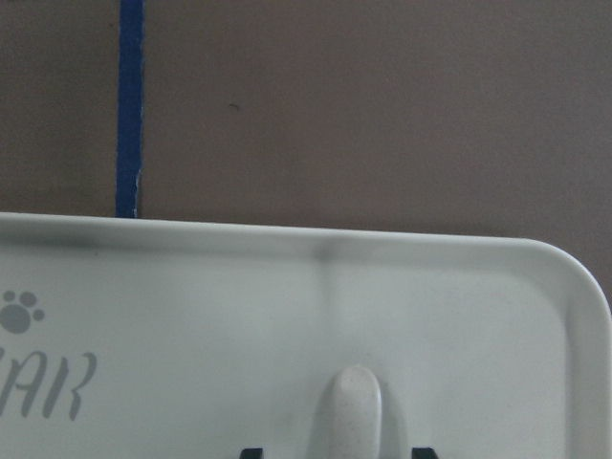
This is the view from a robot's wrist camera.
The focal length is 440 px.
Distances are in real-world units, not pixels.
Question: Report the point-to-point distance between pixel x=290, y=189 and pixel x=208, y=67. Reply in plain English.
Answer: About 6 cm, straight-line.

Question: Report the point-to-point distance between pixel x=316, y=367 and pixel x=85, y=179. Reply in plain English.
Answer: About 11 cm, straight-line.

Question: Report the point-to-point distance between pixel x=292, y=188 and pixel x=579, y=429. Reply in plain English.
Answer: About 14 cm, straight-line.

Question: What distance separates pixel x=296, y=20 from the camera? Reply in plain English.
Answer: Close to 18 cm.

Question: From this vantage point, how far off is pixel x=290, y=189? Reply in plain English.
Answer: About 17 cm.

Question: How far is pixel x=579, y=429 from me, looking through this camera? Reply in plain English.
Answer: Depth: 16 cm.

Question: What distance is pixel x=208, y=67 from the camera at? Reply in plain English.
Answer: It's about 18 cm away.

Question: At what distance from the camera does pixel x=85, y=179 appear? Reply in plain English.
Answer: Close to 17 cm.

